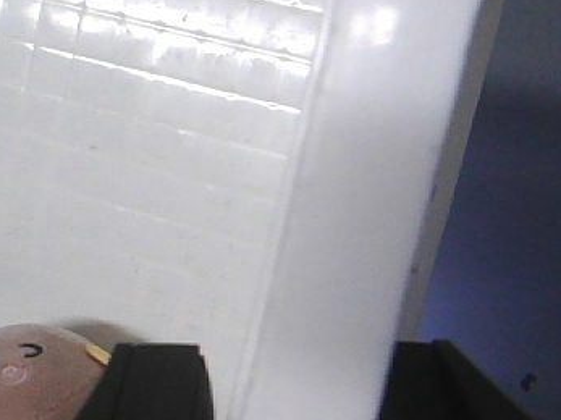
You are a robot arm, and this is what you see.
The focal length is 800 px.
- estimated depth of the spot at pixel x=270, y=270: 9 centimetres.
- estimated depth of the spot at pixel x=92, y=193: 34 centimetres.
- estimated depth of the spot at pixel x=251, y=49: 32 centimetres.
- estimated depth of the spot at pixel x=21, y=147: 34 centimetres.
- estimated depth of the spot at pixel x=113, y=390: 10 centimetres.
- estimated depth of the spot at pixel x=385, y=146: 8 centimetres.
